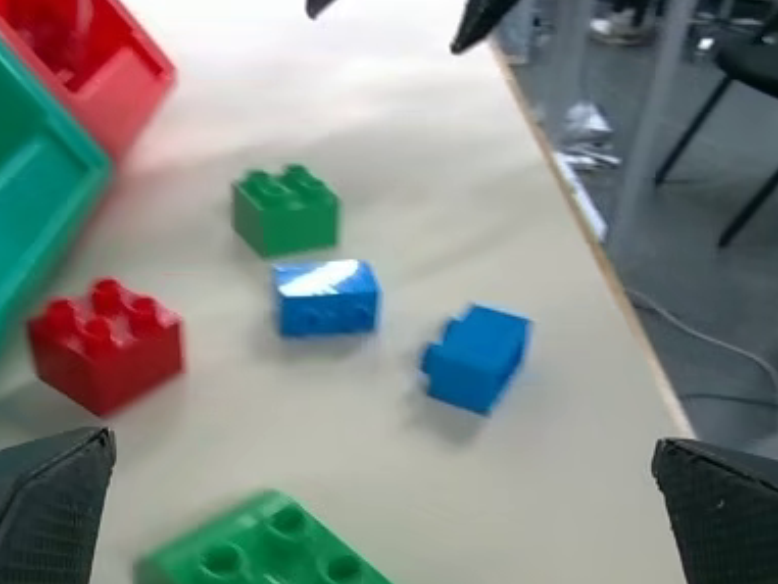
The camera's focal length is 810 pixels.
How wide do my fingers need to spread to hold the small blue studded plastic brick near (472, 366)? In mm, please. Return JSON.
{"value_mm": 25}
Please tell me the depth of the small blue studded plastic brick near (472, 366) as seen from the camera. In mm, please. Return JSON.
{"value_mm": 217}
